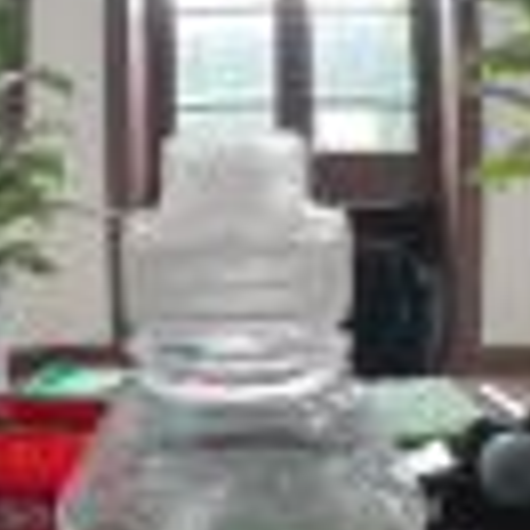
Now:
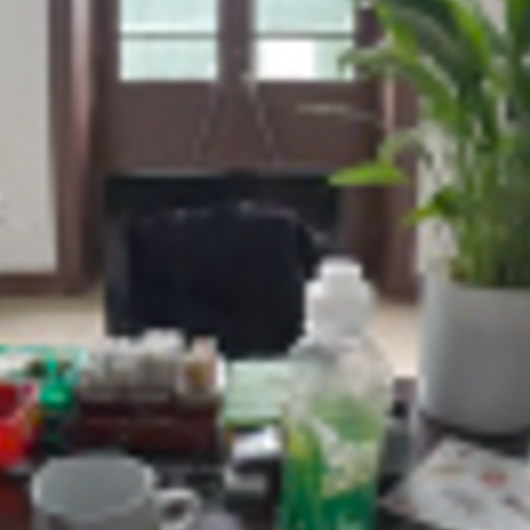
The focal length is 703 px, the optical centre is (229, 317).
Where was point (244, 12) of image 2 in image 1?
[301, 81]
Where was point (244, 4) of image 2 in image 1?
[301, 73]
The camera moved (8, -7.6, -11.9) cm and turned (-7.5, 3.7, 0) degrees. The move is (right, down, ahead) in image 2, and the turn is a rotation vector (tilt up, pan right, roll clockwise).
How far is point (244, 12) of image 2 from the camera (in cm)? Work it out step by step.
Same point in image 1: (301, 81)
Lens distortion: too large to triangulate
Depth by eye ≈ 353.4 cm
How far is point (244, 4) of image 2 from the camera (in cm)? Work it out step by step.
Same point in image 1: (301, 73)
Lens distortion: too large to triangulate
Depth by eye ≈ 352.0 cm
